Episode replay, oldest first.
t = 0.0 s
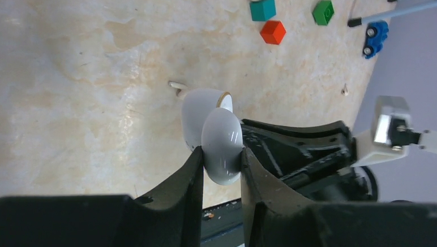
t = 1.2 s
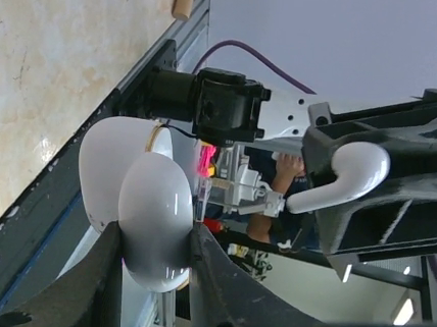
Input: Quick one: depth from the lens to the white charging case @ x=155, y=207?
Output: 12.5 centimetres.
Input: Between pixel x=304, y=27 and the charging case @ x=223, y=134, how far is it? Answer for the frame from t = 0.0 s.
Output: 39.6 centimetres.
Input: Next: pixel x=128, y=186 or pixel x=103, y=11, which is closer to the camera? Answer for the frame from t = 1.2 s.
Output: Pixel x=128, y=186.
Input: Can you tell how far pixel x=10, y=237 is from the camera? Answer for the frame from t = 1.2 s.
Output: 34.0 centimetres.
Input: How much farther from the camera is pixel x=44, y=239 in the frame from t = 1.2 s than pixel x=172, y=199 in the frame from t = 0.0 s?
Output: 32.0 centimetres.
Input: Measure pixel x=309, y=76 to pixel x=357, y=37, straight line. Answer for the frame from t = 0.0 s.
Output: 22.2 centimetres.
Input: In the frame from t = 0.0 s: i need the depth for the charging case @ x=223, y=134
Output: 12.7 centimetres.
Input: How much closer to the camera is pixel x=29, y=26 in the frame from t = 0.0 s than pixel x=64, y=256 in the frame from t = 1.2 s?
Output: 24.0 centimetres.
